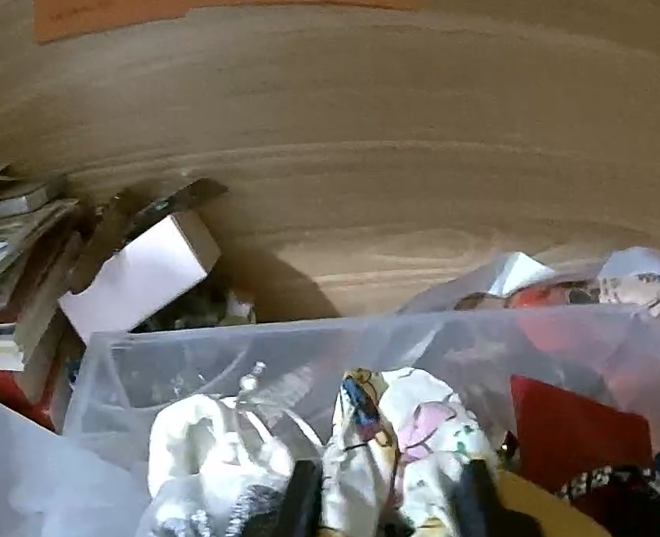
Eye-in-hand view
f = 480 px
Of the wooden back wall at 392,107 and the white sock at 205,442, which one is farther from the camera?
wooden back wall

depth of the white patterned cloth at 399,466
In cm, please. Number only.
11.1

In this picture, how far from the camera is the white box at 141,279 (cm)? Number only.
20.8

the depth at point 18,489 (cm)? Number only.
17.3

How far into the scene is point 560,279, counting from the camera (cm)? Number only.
32.1

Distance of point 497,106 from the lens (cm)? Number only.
26.4

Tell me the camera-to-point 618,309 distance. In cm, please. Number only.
20.3

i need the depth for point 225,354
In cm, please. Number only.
18.7

